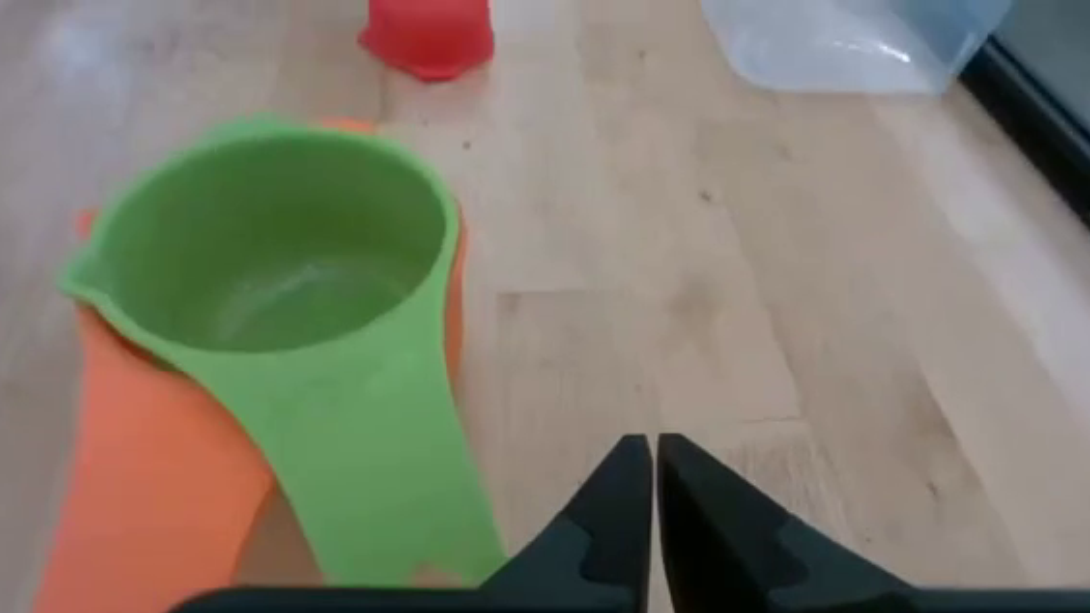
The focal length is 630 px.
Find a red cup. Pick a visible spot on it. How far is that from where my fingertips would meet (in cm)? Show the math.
Where the fingertips would meet: pixel (647, 459), depth ~ 10.9 cm
Red cup: pixel (428, 31), depth ~ 27.2 cm
Ahead = object depth - fingertip depth = 27.2 - 10.9 = 16.3 cm
Right of the fingertips ~ -8.0 cm
Down from the fingertips ~ -15.8 cm
Distance = sqrt(ahead**2 + right**2 + down**2) = sqrt(16.3**2 + (-8.0)**2 + (-15.8)**2) = 24.1 cm
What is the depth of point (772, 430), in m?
0.186
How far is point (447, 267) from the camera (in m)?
0.134
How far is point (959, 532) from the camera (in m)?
0.171
